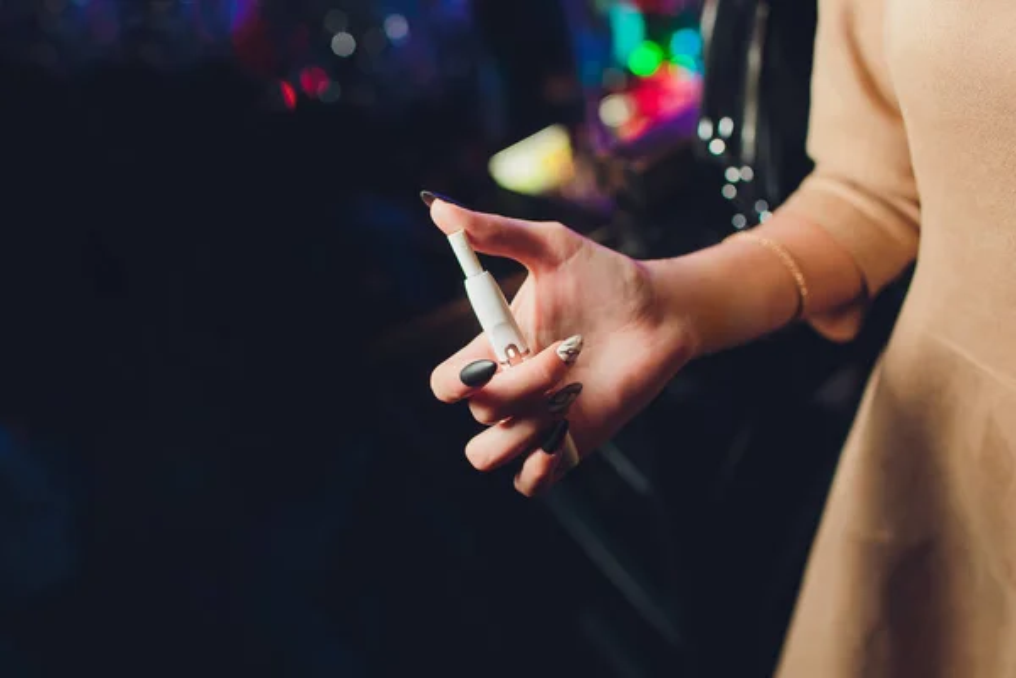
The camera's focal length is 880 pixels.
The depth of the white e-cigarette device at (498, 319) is 363 millimetres.
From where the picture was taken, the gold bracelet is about 438 millimetres away.
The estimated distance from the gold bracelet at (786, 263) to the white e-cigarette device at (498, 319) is 164 millimetres.
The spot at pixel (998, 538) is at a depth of 396 millimetres.
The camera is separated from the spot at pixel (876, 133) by 416 millimetres.
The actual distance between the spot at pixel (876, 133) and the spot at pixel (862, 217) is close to 44 millimetres.
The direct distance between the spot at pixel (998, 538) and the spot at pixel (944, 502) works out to 30 millimetres.
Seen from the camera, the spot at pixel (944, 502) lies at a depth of 422 millimetres.
